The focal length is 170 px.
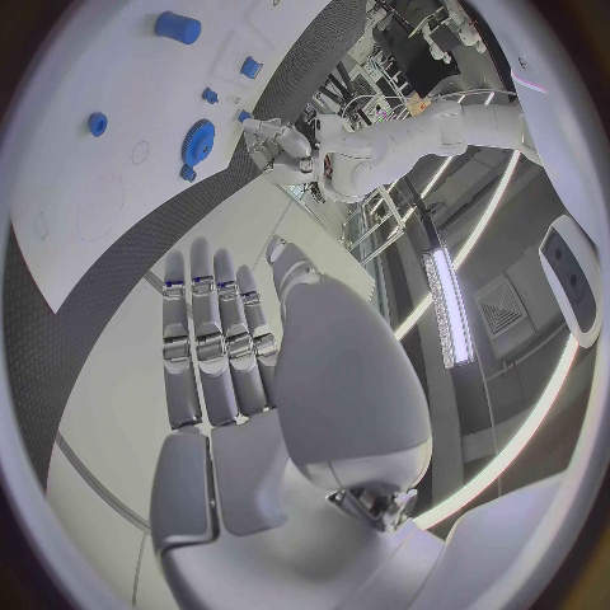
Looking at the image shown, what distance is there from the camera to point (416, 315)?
1452mm

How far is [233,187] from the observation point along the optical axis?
502mm

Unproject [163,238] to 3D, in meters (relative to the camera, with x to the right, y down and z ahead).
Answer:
(-0.286, -0.113, 0.285)

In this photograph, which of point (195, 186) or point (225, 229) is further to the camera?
point (225, 229)

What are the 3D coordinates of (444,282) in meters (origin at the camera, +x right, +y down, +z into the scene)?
(0.555, -0.069, 0.521)

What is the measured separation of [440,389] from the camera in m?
1.790

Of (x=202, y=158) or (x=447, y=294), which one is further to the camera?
(x=447, y=294)

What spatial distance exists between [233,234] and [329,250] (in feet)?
2.750

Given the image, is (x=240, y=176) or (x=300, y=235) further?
(x=300, y=235)

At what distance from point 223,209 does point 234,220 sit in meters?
0.122

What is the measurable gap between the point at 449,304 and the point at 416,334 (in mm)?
2342

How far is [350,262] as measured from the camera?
1565mm

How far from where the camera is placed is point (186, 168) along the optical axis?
0.205 metres

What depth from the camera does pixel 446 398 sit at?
5.449ft

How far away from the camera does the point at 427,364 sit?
6.837 feet

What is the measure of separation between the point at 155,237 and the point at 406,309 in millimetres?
2998

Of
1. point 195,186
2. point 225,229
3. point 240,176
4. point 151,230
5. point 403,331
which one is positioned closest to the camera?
point 151,230

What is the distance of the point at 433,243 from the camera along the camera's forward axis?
0.568 m

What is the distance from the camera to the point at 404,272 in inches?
107.71

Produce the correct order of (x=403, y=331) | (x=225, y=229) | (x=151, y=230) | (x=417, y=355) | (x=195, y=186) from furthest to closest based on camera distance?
(x=417, y=355) → (x=403, y=331) → (x=225, y=229) → (x=195, y=186) → (x=151, y=230)

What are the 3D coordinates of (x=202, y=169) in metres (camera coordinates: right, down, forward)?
(-0.189, -0.213, 0.267)

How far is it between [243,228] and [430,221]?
1255mm

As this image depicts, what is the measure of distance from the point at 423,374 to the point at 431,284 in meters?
2.191
